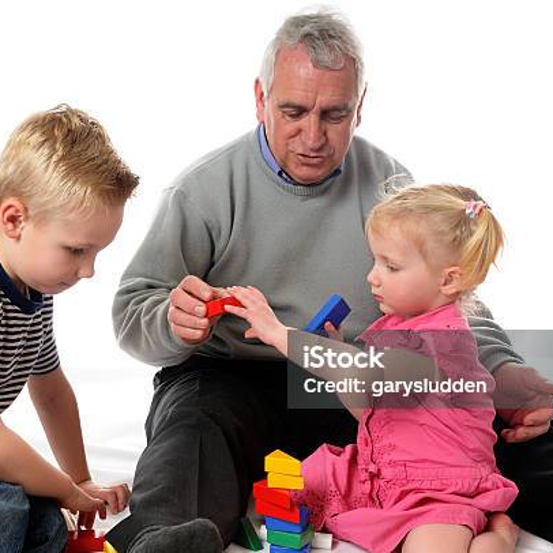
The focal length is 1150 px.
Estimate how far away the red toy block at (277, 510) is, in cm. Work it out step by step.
Opposite edges: (254, 508), (300, 515)
Actual span ≈ 7.2 cm
Span in the image = √((300 - 254)² + (515 - 508)²) = 47 px
Distance = focal length · actual span / span in the image = 1150 · 7.2 / 47 = 176.2 cm
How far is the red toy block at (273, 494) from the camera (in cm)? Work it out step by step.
Opposite edges: (253, 488), (293, 500)
Actual span ≈ 6.6 cm
Span in the image = √((293 - 253)² + (500 - 488)²) = 42 px
Distance = focal length · actual span / span in the image = 1150 · 6.6 / 42 = 180.7 cm
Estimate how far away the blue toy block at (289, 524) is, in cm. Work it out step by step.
Opposite edges: (265, 528), (310, 516)
Actual span ≈ 7.2 cm
Span in the image = √((310 - 265)² + (528 - 516)²) = 47 px
Distance = focal length · actual span / span in the image = 1150 · 7.2 / 47 = 176.2 cm
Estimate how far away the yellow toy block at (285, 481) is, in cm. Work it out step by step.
Opposite edges: (266, 479), (304, 483)
Actual span ≈ 5.9 cm
Span in the image = √((304 - 266)² + (483 - 479)²) = 38 px
Distance = focal length · actual span / span in the image = 1150 · 5.9 / 38 = 178.6 cm
